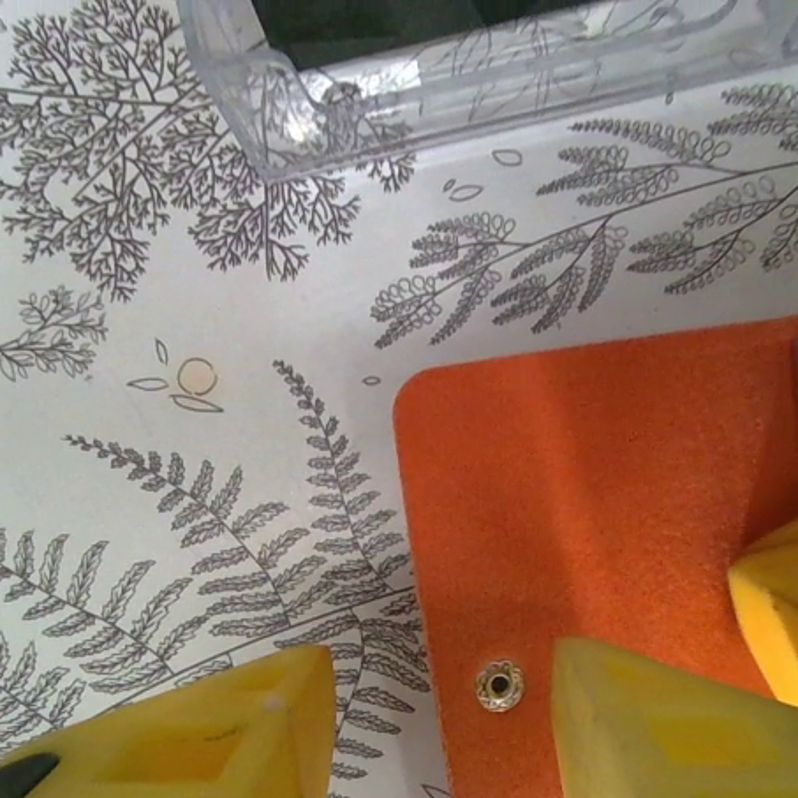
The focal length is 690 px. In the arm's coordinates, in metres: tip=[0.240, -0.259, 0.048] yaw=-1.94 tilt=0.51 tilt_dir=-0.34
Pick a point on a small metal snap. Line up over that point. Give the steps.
Small metal snap: at (501, 686)
Where the gripper would land: (445, 636)
Offset right in the image ≈ 0.010 m
Offset up in the image ≈ -0.008 m
Image right, in the arm's axes = (cos(yaw), sin(yaw)) = (cos(-1.94), sin(-1.94)) = (-0.361, -0.933)
Image up, in the arm's axes = (-sin(yaw), cos(yaw)) = (0.933, -0.361)
Move = offset right × image right + offset up × image up = 0.010 × (-0.361, -0.933) + (-0.008) × (0.933, -0.361) = (-0.011, -0.006) m
Target = tip + move = (0.240, -0.259) + (-0.011, -0.006) = (0.229, -0.265) m
Distance to move = √((-0.011)² + (-0.006)²) = 0.013 m
Already lined up (within 0.02 m)? 0.013 < 0.02, so yes
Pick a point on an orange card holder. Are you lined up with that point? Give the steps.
Orange card holder: at (591, 485)
Where the gripper would land: (445, 636)
Offset right in the image ≈ 0.025 m
Offset up in the image ≈ 0.025 m
Image right, in the arm's axes = (cos(yaw), sin(yaw)) = (cos(-1.94), sin(-1.94)) = (-0.361, -0.933)
Image up, in the arm's axes = (-sin(yaw), cos(yaw)) = (0.933, -0.361)
Move = offset right × image right + offset up × image up = 0.025 × (-0.361, -0.933) + 0.025 × (0.933, -0.361) = (0.014, -0.032) m
Target = tip + move = (0.240, -0.259) + (0.014, -0.032) = (0.254, -0.291) m
Distance to move = √(0.014² + (-0.032)²) = 0.035 m
Lined up (within 0.02 m)? 0.035 ≥ 0.02, so no
